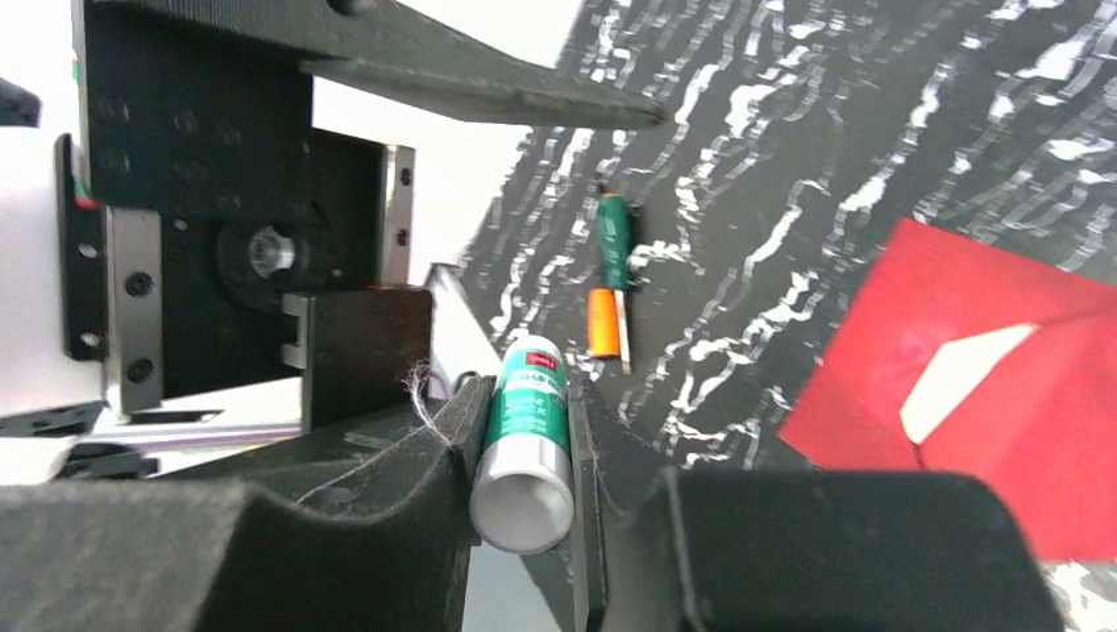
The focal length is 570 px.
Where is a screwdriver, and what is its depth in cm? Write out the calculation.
Location: (614, 233)
Opposite edges: (611, 193), (622, 366)
Span in pixels = sqrt((622 - 611)^2 + (366 - 193)^2) = 173 px
Physical span: about 15.7 cm
Depth = focal length * physical span / span in pixels = 570 * 15.7 / 173 = 51.7 cm
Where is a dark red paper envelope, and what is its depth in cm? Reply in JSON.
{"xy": [1010, 408], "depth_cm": 30.2}
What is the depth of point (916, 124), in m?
0.35
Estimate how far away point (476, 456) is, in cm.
11.4
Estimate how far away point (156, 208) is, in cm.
12.3
